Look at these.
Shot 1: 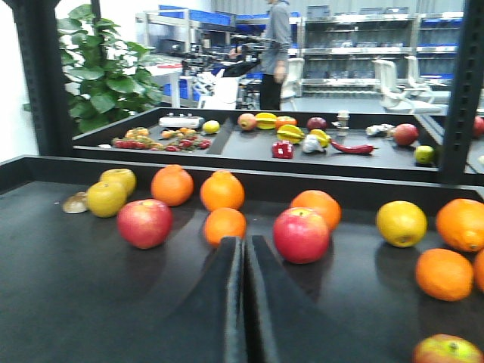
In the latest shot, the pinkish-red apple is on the left.
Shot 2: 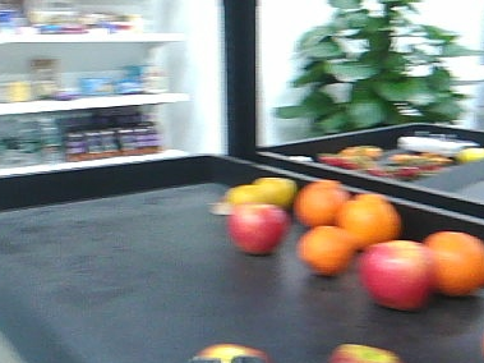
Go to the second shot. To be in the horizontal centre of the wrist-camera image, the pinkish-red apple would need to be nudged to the left.
